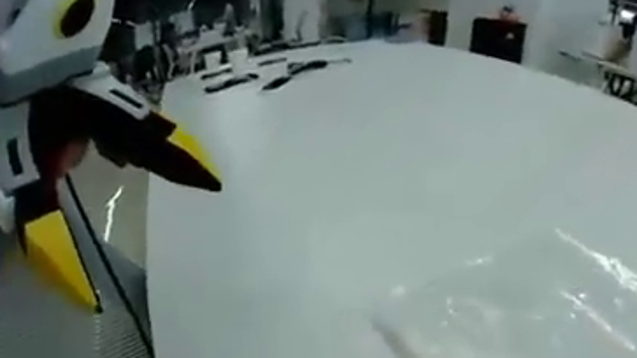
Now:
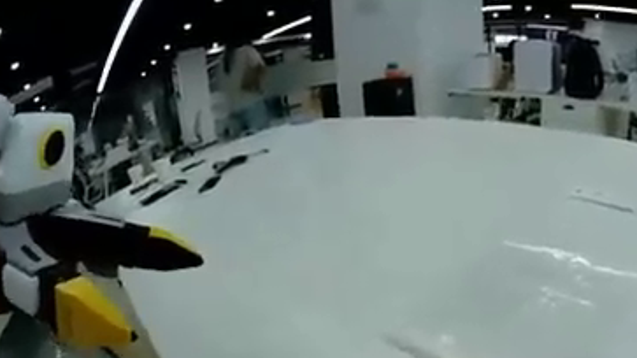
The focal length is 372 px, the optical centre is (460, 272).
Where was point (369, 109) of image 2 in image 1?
[474, 45]
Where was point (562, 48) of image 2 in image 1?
out of view
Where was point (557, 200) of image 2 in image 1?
[632, 197]
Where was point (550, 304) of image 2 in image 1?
[576, 324]
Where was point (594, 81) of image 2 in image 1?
out of view
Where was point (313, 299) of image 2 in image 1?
[319, 235]
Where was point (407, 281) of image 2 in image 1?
[427, 244]
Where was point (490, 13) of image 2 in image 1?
out of view
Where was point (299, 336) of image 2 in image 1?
[286, 274]
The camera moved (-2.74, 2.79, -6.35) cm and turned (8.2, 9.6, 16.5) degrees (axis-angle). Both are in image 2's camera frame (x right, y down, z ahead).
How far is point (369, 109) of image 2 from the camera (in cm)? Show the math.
In image 1: (474, 45)
Lens distortion: too large to triangulate
Estimated depth ≈ 264.7 cm
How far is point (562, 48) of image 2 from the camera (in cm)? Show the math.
In image 1: out of view, so can't triangulate
Estimated depth ≈ 224.4 cm
